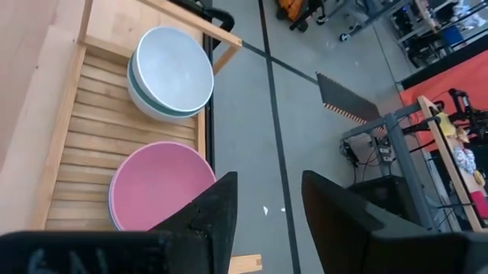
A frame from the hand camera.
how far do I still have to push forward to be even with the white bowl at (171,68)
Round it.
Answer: 14 in.
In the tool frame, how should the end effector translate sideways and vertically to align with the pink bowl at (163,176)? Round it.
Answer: 5 in left, 5 in down.
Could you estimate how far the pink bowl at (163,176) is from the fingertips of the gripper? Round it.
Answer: 12 in.
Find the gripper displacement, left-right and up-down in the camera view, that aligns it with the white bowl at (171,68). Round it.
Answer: 6 in left, 1 in up.
